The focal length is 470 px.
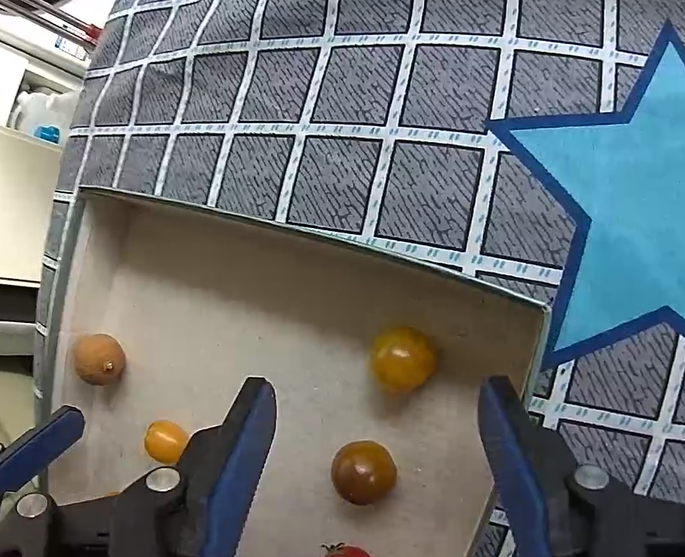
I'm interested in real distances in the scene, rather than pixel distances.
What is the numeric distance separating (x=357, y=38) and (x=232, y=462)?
0.168 m

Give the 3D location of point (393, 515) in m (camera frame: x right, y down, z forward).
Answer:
(0.017, 0.086, 0.153)

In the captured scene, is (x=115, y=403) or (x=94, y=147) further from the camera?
(x=94, y=147)

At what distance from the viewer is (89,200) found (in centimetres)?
20.0

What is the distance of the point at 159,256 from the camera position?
0.210m

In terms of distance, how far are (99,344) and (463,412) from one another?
165 mm

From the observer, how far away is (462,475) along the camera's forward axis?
145mm

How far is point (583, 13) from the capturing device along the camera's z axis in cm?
13.9

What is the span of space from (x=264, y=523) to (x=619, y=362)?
5.87 inches

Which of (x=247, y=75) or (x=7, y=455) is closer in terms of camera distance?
(x=7, y=455)

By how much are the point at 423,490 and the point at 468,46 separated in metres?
0.164

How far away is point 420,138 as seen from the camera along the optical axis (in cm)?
16.3

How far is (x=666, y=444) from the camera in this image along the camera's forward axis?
0.118m

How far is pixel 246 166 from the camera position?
0.640 ft

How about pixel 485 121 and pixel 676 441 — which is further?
pixel 485 121

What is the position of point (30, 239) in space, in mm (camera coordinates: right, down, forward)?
(-576, -68, 721)

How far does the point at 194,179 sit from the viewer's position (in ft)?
0.681
